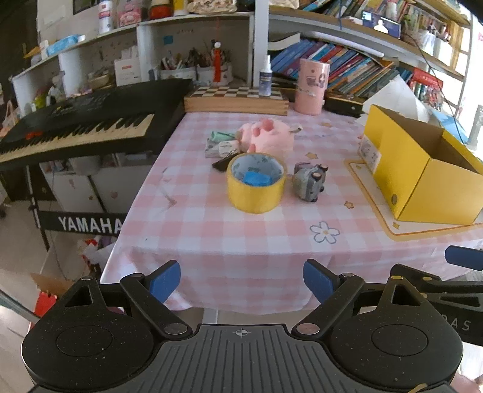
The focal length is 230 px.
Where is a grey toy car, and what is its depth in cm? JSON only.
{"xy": [310, 181], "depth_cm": 28.9}
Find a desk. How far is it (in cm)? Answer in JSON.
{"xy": [211, 236], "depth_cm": 26.4}
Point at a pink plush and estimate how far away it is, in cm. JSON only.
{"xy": [267, 138], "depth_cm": 33.5}
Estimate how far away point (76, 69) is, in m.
0.645
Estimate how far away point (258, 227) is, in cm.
27.7
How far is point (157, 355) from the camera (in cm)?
4.7
